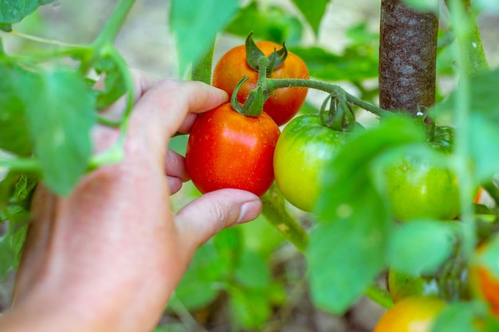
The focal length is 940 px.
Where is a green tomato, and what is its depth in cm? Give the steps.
Location: (304, 158)
Edge pixels: (292, 204), (316, 115)
Span in the image = √((316 - 292)² + (204 - 115)²) = 92 px
Actual span ≈ 5.4 cm
Distance = focal length × actual span / span in the image = 940 × 5.4 / 92 = 55.2 cm
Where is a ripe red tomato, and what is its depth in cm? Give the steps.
Location: (278, 97)
Edge pixels: (218, 62), (304, 97)
Span in the image = √((304 - 218)² + (97 - 62)²) = 93 px
Actual span ≈ 6.2 cm
Distance = focal length × actual span / span in the image = 940 × 6.2 / 93 = 62.7 cm
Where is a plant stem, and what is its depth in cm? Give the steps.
Location: (327, 89)
Edge pixels: (266, 80), (390, 113)
Span in the image = √((390 - 266)² + (113 - 80)²) = 128 px
Actual span ≈ 7.6 cm
Distance = focal length × actual span / span in the image = 940 × 7.6 / 128 = 55.8 cm
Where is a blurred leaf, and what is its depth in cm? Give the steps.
Location: (354, 217)
Edge pixels: (328, 310), (386, 119)
Span in the image = √((386 - 328)² + (310 - 119)²) = 200 px
Actual span ≈ 8.8 cm
Distance = focal length × actual span / span in the image = 940 × 8.8 / 200 = 41.4 cm
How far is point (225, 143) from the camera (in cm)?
57.1
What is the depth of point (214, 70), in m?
0.641
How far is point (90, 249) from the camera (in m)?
0.467
